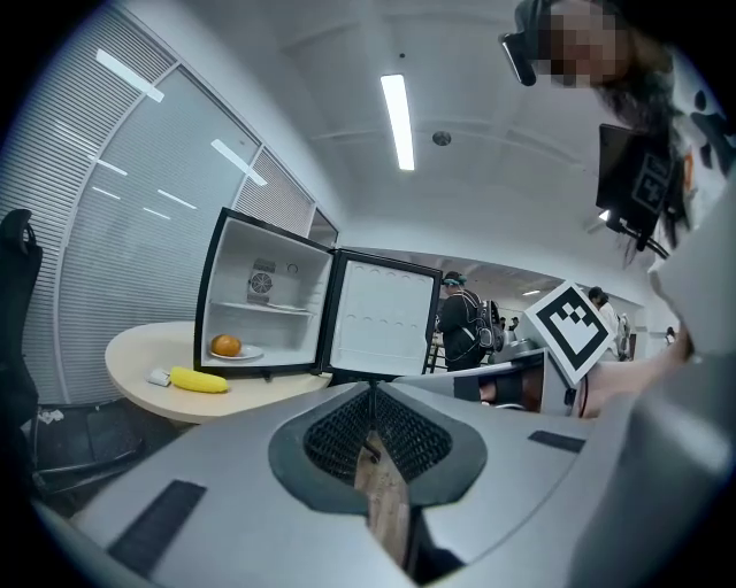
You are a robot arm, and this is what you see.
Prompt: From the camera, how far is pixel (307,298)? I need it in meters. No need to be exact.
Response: Approximately 0.69 m.

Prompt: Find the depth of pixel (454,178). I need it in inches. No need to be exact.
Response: I'd say 102 in.

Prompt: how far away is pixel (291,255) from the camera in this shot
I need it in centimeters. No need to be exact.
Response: Estimated at 68 cm.

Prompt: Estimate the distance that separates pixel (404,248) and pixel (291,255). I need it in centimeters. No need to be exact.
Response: Just about 249 cm.

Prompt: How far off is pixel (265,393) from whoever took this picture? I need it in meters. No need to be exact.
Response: 0.39 m from the camera.

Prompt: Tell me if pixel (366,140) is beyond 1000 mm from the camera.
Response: Yes.

